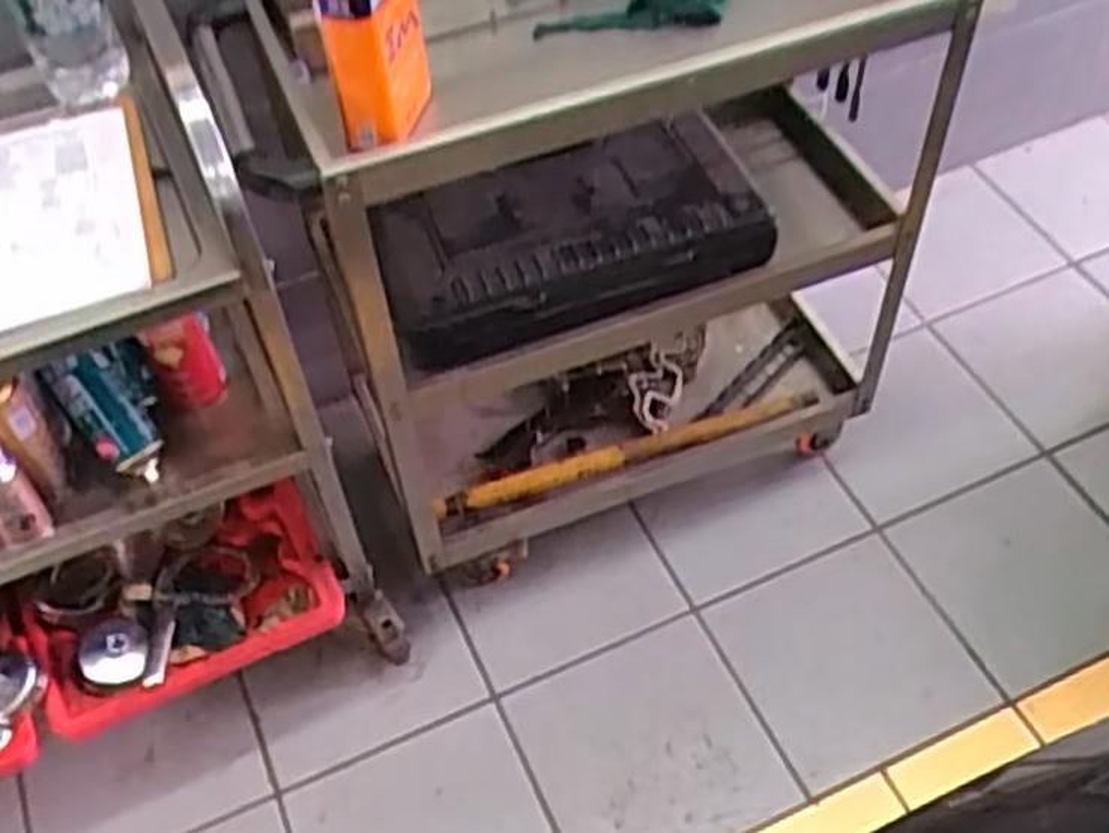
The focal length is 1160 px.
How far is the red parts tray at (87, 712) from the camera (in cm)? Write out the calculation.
Opposite edges: (43, 704), (338, 577)
Physical span ~ 39.8 cm
Span in pixels = sqrt((338 - 43)**2 + (704 - 577)**2) = 321 px
Depth = focal length * physical span / span in pixels = 1160 * 39.8 / 321 = 143.8 cm
